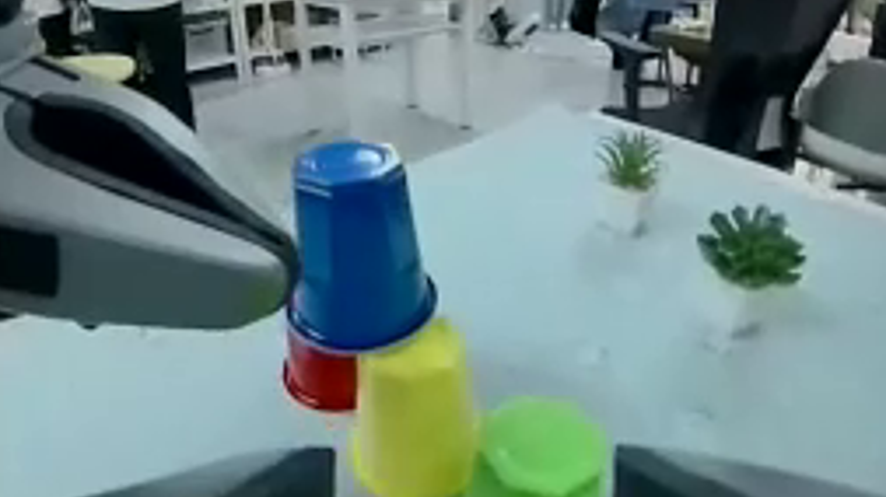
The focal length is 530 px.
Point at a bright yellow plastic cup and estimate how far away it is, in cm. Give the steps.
Pixel: (414, 446)
Endpoints: (358, 413), (474, 413)
Size in pixels = 474 - 358 = 116 px
Physical size ≈ 5.3 cm
Depth = focal length · physical size / size in pixels = 530 · 5.3 / 116 = 24.2 cm
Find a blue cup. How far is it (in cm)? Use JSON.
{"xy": [369, 295], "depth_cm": 22.0}
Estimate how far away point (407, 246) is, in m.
0.229
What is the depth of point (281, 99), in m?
3.460
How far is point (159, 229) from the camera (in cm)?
11.9
